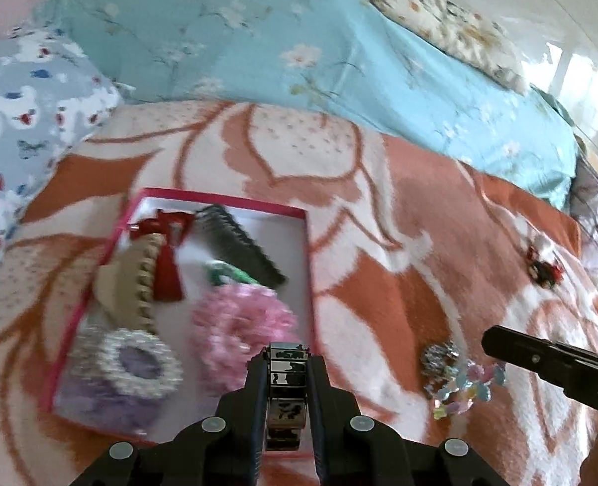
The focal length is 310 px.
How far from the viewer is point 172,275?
0.965 ft

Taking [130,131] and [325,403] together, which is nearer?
[325,403]

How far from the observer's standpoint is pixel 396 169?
23.18 inches

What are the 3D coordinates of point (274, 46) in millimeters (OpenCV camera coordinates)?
(-40, -363, 484)

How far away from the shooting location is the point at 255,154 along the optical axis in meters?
0.504

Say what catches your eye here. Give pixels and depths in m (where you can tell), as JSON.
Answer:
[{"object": "red bow", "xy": [170, 255], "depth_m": 0.301}, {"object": "black comb", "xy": [250, 248], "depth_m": 0.361}, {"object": "pearl-edged purple scrunchie", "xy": [135, 370], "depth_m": 0.205}, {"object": "dark metal link bracelet", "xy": [286, 395]}, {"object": "blue floral quilt", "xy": [282, 31], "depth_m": 0.466}, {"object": "red-rimmed box", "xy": [311, 265], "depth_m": 0.360}]

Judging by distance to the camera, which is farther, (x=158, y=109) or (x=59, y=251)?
(x=158, y=109)

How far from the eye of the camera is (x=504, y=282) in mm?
446

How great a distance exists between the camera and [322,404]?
85 millimetres

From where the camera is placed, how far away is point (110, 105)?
461mm

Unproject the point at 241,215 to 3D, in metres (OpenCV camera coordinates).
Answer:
(-0.076, -0.038, 0.409)

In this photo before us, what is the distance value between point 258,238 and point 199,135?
24.3 cm

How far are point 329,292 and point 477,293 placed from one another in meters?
0.248

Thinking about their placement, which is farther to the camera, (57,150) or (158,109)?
(158,109)

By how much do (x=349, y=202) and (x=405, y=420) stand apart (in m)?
0.341

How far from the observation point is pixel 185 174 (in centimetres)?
44.1

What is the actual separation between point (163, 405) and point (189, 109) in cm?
49.2

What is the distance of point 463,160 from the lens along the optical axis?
0.689 m
